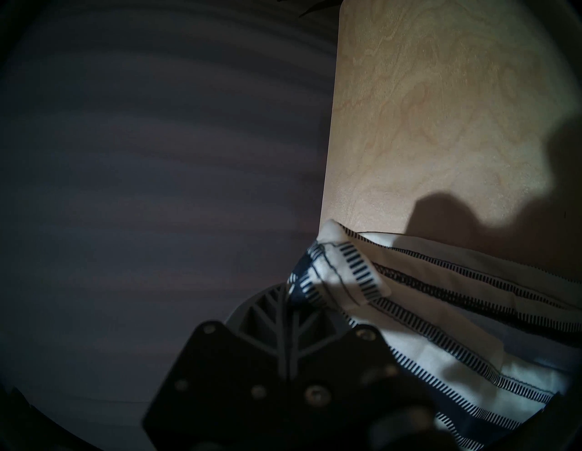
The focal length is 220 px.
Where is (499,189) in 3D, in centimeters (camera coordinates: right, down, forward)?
(12.3, -2.0, 10.8)

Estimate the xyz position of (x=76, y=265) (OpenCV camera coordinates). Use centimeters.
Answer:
(-63.2, 12.5, 55.9)

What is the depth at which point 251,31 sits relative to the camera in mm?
647

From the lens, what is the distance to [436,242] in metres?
0.142

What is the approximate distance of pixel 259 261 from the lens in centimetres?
79.4

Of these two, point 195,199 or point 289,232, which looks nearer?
point 195,199

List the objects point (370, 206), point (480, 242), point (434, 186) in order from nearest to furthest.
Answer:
point (480, 242) < point (434, 186) < point (370, 206)

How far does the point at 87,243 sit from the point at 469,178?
83.5 centimetres

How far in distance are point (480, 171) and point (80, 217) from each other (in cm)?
83.7

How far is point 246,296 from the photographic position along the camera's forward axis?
0.795 metres

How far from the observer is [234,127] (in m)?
0.685

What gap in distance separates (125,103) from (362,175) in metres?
0.704

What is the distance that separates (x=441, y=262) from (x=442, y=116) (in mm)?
104

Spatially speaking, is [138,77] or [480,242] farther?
[138,77]

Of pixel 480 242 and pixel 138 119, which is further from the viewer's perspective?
pixel 138 119

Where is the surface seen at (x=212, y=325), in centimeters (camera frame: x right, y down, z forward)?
(-2.7, 3.6, 7.6)

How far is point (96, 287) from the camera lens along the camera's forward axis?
589 mm

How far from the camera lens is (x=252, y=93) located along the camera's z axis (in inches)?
27.04

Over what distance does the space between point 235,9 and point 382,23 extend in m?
0.715

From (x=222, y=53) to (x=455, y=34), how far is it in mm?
723

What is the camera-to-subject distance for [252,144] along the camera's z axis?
71.6cm

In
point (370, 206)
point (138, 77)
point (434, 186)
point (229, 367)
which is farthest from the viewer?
point (138, 77)

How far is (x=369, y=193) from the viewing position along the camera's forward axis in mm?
208
